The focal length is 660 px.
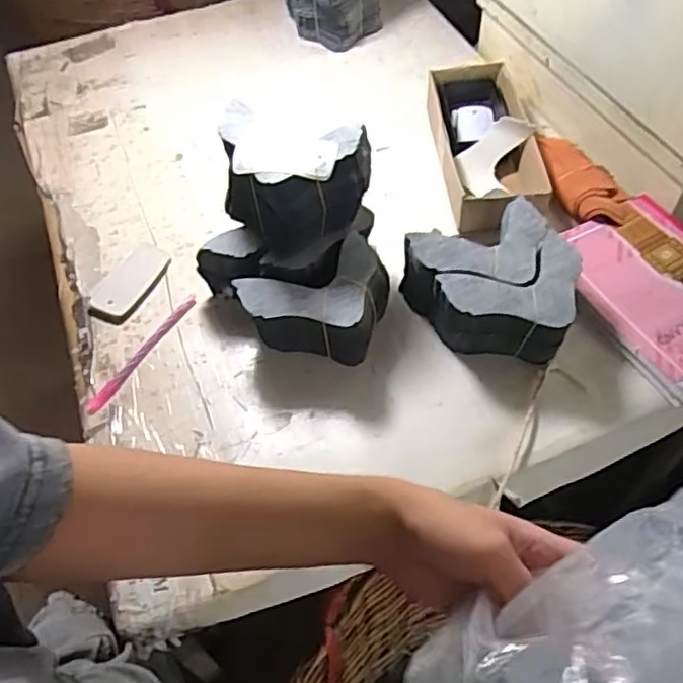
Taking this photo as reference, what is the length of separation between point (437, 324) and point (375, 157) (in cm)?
32.0

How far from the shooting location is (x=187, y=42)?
1182 mm

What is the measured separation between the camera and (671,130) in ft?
2.52

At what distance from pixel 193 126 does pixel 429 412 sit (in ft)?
2.02

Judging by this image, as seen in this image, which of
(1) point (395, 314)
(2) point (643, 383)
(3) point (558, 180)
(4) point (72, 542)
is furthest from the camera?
(3) point (558, 180)

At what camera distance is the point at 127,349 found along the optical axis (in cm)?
77.0

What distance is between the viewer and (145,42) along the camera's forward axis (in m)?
1.19

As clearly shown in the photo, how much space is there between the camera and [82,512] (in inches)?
14.44

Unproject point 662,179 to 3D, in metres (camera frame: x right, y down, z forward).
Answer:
(0.394, -0.199, 0.806)

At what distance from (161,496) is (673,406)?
0.54 meters

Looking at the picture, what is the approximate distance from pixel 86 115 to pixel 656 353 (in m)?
0.92

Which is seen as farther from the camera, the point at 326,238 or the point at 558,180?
the point at 558,180

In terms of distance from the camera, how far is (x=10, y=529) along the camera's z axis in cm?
34.1

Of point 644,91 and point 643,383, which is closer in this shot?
point 643,383

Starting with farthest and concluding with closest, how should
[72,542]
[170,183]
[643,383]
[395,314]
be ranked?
[170,183], [395,314], [643,383], [72,542]

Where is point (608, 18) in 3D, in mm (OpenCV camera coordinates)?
(337, -407, 828)

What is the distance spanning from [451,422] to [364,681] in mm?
507

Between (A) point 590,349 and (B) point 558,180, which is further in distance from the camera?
(B) point 558,180

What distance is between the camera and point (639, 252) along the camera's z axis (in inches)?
31.14

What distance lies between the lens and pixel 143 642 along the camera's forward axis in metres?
0.60

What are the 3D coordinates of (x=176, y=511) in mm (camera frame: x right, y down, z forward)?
(-96, 99, 382)

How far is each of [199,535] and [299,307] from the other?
33.6cm

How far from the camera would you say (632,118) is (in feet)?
2.74
